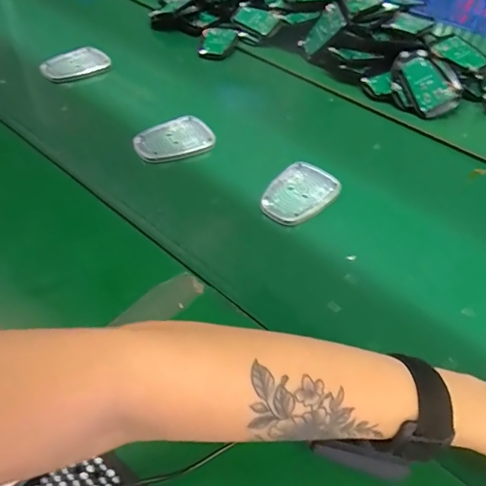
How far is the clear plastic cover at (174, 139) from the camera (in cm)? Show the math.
Opposite edges: (136, 153), (210, 128)
True size ~ 10.3 cm
Apparent size = sqrt((210 - 136)**2 + (153 - 128)**2) = 78 px
Focal length ~ 430 px
Depth = focal length * true size / apparent size = 430 * 10.3 / 78 = 56.8 cm
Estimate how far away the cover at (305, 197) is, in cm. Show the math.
Opposite edges: (270, 218), (325, 171)
True size ~ 8.7 cm
Apparent size = sqrt((325 - 270)**2 + (218 - 171)**2) = 72 px
Depth = focal length * true size / apparent size = 430 * 8.7 / 72 = 52.0 cm
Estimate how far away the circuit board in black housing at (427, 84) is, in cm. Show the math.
Opposite edges: (392, 84), (461, 84)
True size ~ 10.2 cm
Apparent size = 461 - 392 = 69 px
Depth = focal length * true size / apparent size = 430 * 10.2 / 69 = 63.6 cm
